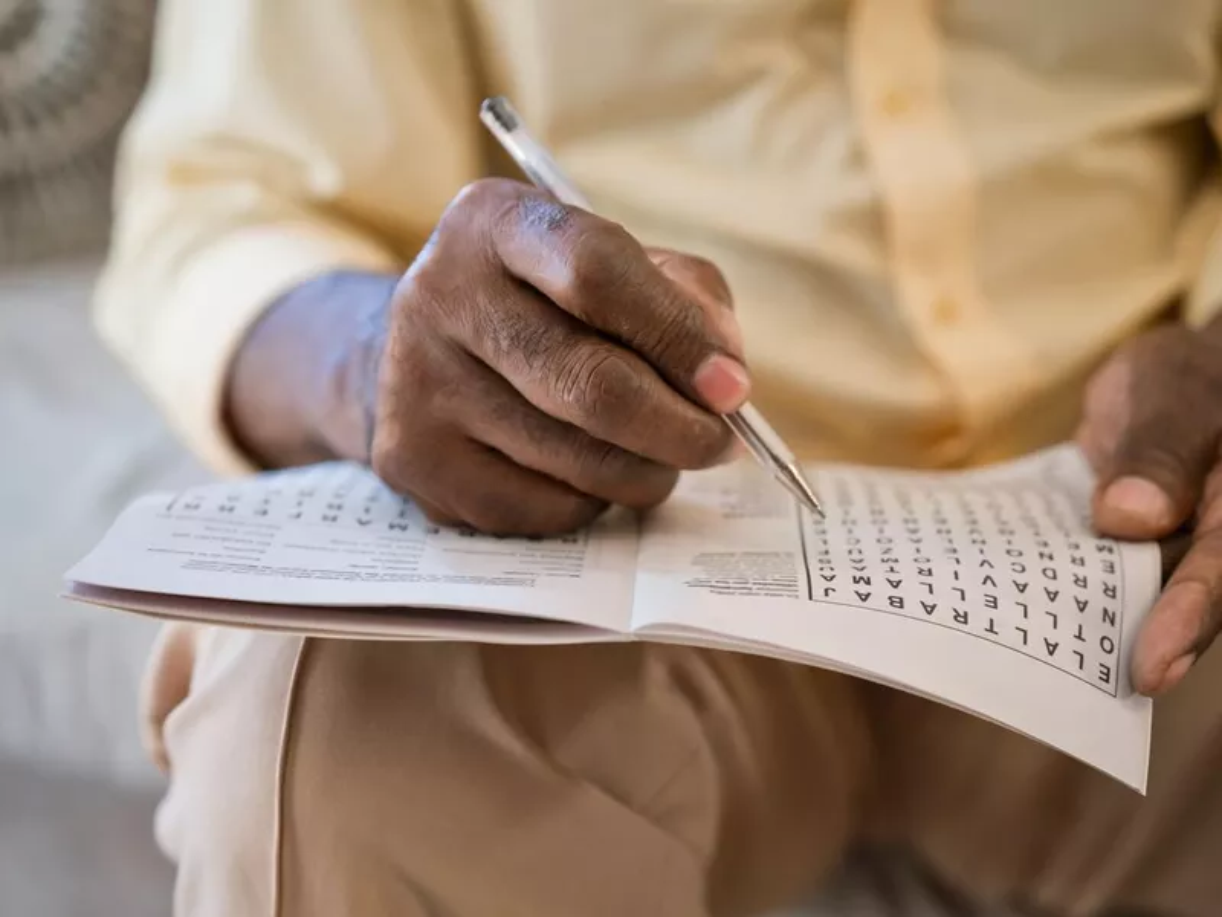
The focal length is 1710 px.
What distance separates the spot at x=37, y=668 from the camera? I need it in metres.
0.580
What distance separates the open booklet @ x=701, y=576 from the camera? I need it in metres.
0.420
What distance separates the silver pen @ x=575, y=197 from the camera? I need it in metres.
0.452
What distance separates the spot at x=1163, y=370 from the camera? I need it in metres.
0.486
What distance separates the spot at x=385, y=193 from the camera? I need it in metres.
0.588
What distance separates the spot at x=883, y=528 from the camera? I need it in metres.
0.449
